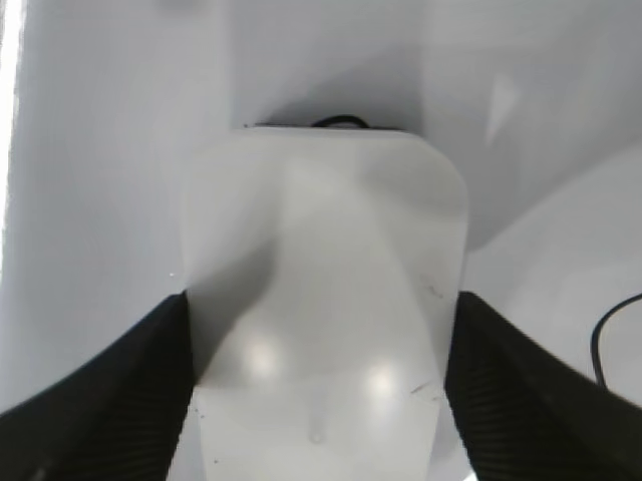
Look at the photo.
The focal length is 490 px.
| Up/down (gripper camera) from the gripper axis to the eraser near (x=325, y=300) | up |
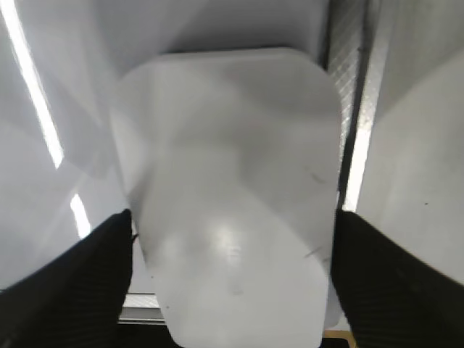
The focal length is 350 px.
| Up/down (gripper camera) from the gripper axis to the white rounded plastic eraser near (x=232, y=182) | up |
